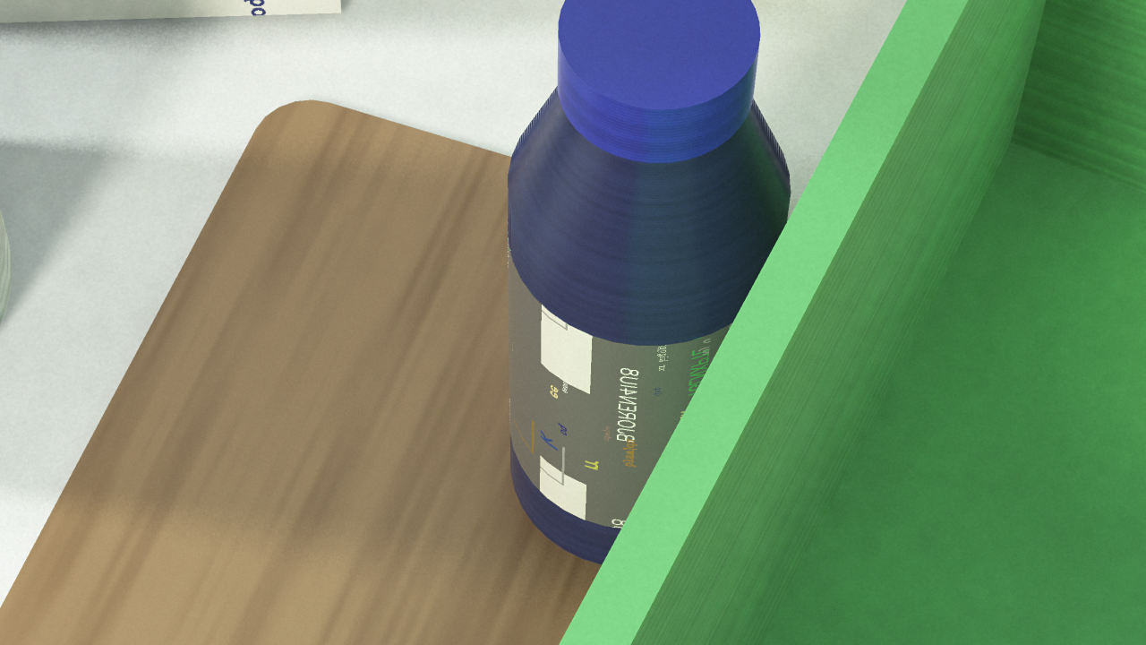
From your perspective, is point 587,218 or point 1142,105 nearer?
point 587,218

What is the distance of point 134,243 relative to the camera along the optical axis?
530 millimetres

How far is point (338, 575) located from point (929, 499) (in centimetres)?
11.0

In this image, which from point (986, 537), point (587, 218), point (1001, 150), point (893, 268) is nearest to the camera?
point (587, 218)

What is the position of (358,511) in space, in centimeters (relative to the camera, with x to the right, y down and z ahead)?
(-4.0, 3.5, 49.6)

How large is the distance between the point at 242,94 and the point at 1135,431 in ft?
0.629

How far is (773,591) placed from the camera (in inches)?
18.34

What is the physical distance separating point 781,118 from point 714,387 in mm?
187

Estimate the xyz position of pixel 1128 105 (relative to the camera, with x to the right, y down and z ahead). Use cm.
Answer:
(10.7, -4.2, 51.7)

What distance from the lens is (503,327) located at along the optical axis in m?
0.519

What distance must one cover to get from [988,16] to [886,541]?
105 millimetres

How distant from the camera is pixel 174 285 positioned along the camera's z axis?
52.3cm

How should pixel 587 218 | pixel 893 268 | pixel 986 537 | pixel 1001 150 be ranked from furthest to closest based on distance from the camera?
pixel 1001 150, pixel 986 537, pixel 893 268, pixel 587 218

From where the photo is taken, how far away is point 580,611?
0.352 metres

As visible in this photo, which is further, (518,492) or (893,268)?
(518,492)

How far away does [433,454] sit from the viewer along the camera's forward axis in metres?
0.503

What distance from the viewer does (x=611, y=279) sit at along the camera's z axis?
1.363 feet

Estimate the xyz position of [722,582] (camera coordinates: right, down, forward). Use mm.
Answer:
(22, 39, 404)

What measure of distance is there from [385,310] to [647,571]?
175 mm

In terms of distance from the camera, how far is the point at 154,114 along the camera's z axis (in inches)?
21.55

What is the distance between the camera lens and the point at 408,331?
20.40 inches

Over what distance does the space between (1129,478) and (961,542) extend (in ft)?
0.116
